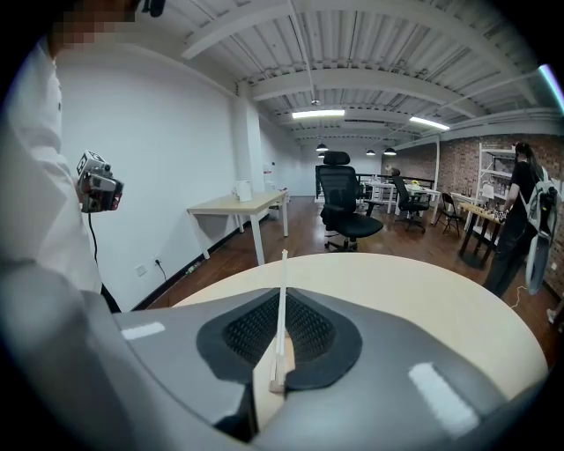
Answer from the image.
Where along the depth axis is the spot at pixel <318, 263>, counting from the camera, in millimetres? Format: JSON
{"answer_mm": 401}

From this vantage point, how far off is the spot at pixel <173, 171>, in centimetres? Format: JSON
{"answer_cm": 114.1}

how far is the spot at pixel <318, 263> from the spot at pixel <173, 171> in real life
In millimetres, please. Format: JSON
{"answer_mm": 1660}

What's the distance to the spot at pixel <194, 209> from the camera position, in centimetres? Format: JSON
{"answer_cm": 130.6}

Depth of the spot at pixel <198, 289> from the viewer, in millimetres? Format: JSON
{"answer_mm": 1143}

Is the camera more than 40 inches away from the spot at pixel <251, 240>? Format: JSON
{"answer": true}

